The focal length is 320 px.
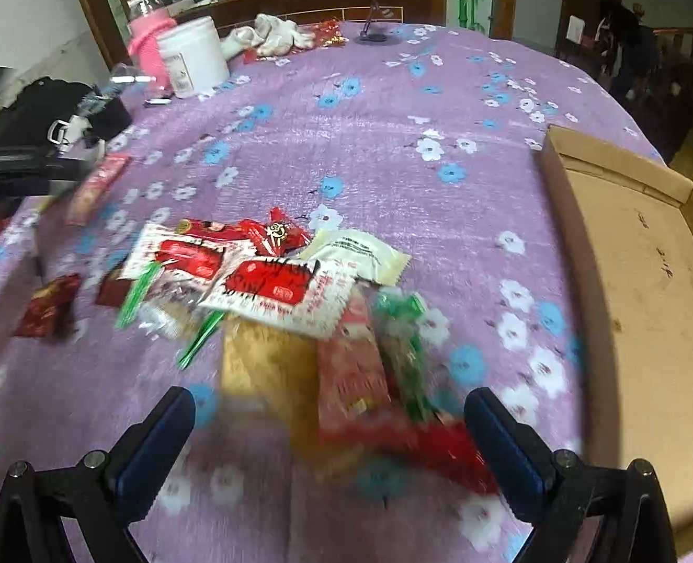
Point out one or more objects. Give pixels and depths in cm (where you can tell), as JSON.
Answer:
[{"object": "open cardboard box", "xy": [646, 310]}, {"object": "yellow packet", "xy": [264, 367], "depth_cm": 14.4}, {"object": "white-green packet", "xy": [359, 255], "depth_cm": 16.9}]

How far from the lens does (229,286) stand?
0.153 m

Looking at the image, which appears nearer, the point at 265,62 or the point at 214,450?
the point at 214,450

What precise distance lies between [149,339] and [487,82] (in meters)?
0.439

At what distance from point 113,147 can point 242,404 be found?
1.232 ft

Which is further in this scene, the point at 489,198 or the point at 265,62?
the point at 265,62

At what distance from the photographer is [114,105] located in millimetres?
305

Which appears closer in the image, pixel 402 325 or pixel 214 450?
pixel 214 450

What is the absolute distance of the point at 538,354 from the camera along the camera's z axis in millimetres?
147

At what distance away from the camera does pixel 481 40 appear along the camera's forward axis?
1.414 ft

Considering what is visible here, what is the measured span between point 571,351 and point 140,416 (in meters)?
0.241

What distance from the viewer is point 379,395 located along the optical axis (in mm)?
133

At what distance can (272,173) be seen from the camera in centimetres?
23.3

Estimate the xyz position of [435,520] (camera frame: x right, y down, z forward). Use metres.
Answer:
(0.041, 0.104, 0.108)

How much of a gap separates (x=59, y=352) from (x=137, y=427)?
175 mm

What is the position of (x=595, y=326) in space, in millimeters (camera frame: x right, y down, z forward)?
(132, 22, 131)

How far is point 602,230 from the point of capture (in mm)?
186

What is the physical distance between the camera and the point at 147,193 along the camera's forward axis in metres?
0.240
